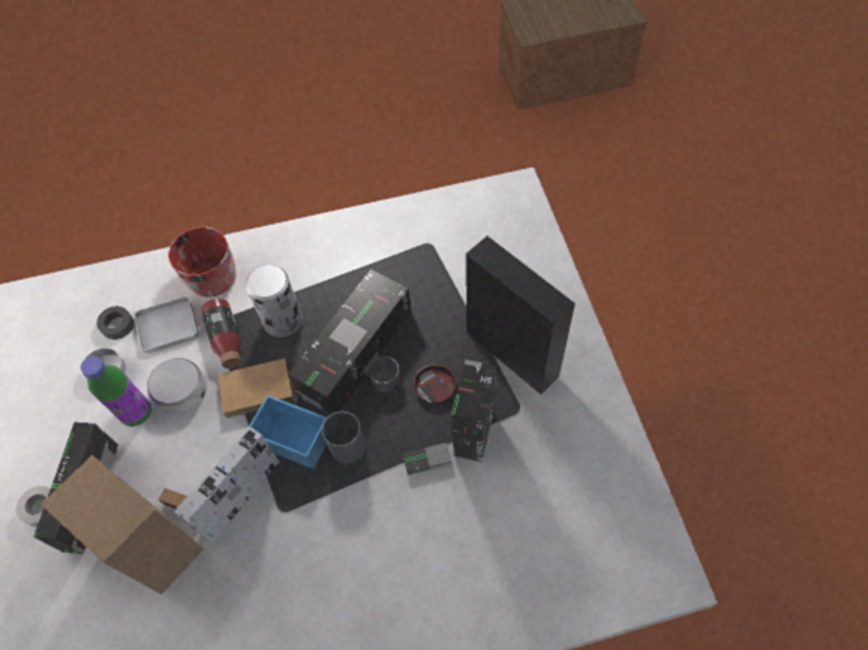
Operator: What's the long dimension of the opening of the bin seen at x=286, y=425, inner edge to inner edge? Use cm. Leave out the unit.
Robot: 10
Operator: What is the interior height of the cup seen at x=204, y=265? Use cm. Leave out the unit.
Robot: 7
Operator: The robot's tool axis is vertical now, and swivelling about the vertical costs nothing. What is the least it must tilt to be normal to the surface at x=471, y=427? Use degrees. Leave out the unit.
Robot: 90
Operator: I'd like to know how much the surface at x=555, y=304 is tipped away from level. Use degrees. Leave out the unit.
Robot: 0
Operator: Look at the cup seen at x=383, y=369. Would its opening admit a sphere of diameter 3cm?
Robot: yes
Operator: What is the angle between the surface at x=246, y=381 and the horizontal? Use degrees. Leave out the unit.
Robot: 0
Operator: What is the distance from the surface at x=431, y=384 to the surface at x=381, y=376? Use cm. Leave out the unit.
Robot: 8
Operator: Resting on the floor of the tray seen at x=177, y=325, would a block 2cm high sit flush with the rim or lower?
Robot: no
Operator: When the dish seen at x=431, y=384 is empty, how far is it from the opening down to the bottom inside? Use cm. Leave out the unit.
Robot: 1
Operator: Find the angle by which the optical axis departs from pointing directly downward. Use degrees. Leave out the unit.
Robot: 31
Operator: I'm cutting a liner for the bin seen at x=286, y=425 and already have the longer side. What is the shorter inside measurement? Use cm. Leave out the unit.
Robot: 6
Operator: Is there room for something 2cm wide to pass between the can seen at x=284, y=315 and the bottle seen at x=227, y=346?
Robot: yes
